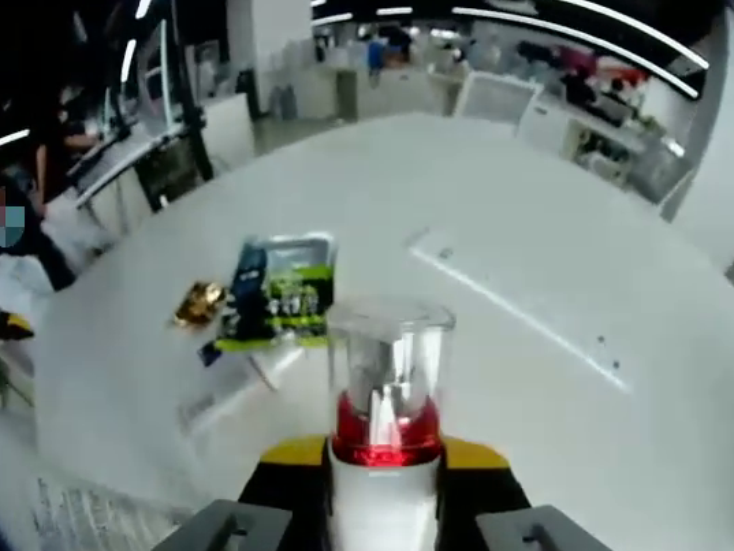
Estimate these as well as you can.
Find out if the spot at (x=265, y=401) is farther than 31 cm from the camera no
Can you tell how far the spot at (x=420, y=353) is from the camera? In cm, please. 7.9 cm
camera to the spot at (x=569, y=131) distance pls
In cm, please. 150.5 cm
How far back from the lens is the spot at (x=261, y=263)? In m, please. 0.316 m
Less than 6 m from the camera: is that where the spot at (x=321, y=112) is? yes
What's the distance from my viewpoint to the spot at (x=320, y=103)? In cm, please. 312.3 cm
